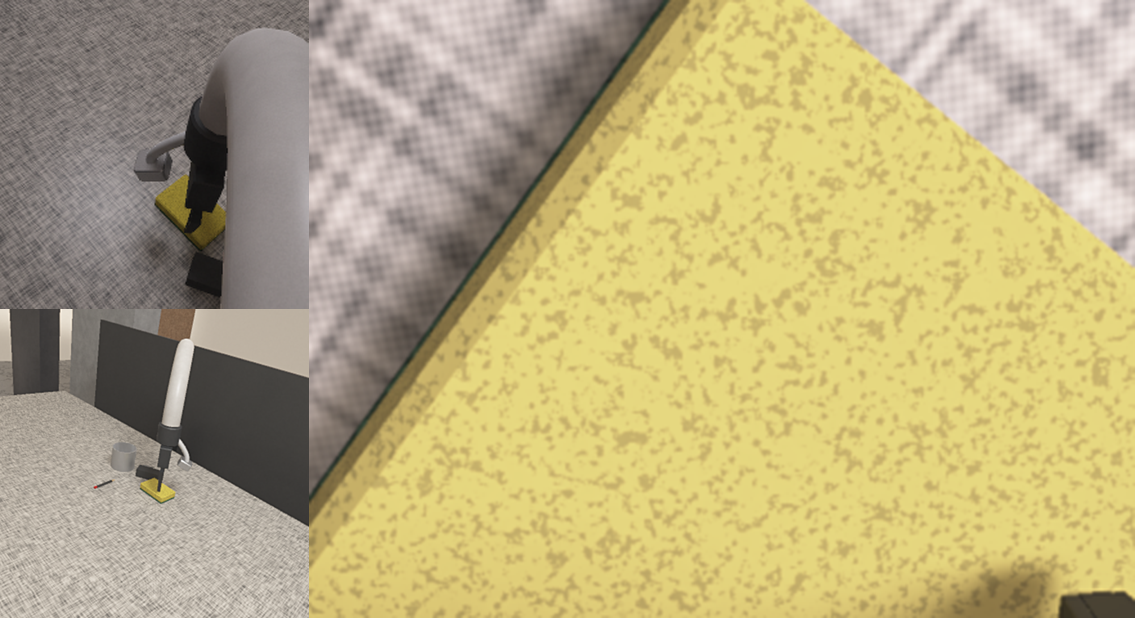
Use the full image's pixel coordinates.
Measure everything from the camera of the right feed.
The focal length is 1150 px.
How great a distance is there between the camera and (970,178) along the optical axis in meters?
0.090

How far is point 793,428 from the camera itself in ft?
0.312

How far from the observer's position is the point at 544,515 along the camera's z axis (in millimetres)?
95

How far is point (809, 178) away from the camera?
3.49 inches

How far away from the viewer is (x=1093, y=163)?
0.116 m

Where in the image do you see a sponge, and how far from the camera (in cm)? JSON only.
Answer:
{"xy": [712, 512], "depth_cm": 9.7}

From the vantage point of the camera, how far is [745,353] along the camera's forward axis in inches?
3.64

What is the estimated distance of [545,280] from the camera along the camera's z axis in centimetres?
8.9
